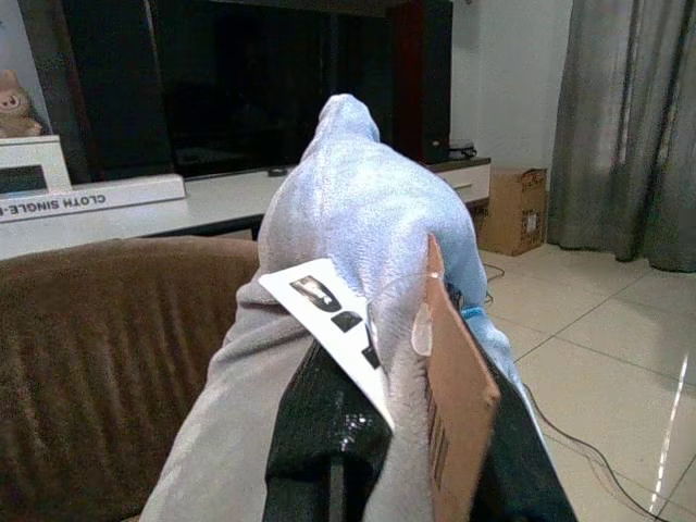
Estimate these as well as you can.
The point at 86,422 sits 60.0cm from the camera.
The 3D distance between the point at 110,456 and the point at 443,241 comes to 67.9cm.
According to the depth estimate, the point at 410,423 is 6.9cm from the camera.
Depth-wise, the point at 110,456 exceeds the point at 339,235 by 51.2cm.
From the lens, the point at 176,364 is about 64.0cm away.
